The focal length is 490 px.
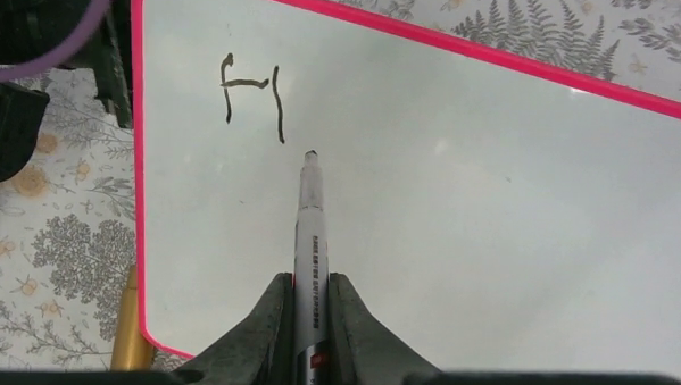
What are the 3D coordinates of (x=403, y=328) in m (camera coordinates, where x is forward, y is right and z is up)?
(0.337, 0.043, -0.095)

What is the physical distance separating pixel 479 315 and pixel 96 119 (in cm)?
38.0

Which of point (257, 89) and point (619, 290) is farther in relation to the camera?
point (619, 290)

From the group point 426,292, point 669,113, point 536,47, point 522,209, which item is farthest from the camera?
point 536,47

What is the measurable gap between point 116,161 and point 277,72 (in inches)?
10.70

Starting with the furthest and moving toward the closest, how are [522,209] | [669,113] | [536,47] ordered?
[536,47] → [522,209] → [669,113]

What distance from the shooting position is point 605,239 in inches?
10.58

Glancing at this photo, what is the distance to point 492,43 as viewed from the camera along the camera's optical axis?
0.485 m

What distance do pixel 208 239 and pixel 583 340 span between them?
9.82 inches

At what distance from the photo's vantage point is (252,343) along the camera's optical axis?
8.8cm

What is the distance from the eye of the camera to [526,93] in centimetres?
23.3

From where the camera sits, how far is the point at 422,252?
0.969 ft

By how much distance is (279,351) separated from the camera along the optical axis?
88mm

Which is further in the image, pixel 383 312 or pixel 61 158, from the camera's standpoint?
pixel 61 158

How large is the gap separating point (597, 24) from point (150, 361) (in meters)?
0.519

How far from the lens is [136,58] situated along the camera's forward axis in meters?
0.254

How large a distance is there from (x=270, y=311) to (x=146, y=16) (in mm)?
192

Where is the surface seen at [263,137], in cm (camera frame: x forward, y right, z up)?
(26.9, -4.3, 2.9)

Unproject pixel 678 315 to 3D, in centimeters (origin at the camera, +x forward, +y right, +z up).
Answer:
(29.0, 19.6, -7.2)

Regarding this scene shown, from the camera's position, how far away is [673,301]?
0.934 ft

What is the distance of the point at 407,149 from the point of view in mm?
259

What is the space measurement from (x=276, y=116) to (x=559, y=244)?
0.170 metres
